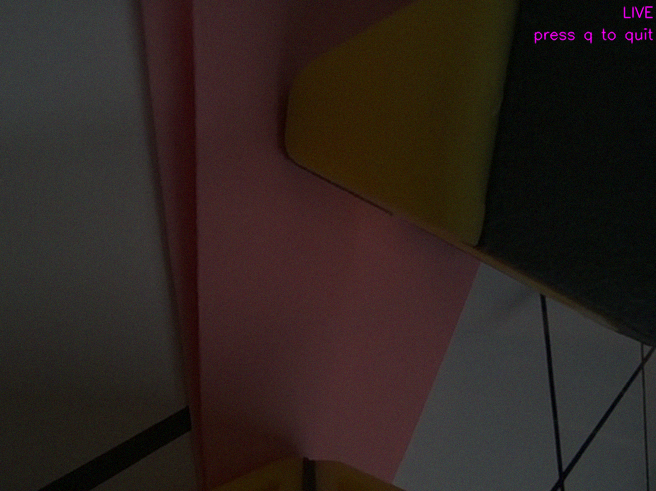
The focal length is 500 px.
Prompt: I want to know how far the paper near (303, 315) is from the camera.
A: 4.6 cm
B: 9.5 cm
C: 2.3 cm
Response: B

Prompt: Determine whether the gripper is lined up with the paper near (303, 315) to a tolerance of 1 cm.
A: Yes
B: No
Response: B

